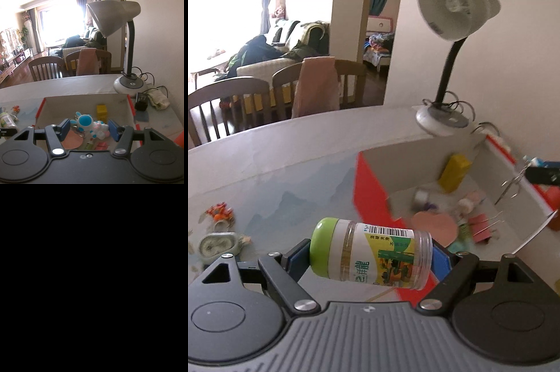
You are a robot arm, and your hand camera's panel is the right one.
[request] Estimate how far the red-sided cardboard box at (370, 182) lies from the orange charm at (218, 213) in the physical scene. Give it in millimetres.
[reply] About 256 mm apart.
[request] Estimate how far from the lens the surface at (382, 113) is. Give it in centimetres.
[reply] I'd say 57.5 cm.
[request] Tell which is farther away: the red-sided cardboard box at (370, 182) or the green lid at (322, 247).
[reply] I'd go with the red-sided cardboard box.
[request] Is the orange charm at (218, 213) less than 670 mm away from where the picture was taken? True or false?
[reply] true
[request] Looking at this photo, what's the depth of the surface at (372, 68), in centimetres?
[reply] The camera is 304.6 cm from the surface at (372, 68).
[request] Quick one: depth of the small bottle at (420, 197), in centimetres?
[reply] 32.5 cm or so.
